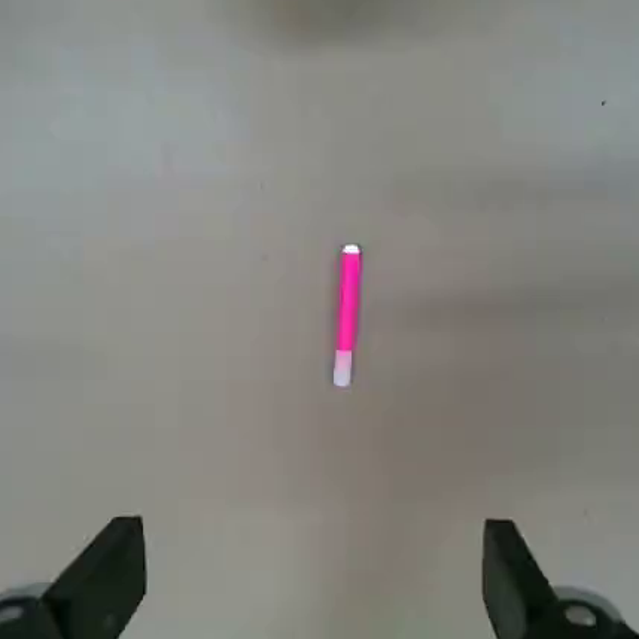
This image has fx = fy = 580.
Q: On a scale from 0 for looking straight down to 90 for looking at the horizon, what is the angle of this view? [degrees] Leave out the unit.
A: 16
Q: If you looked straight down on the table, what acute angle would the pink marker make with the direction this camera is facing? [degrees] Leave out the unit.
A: 1
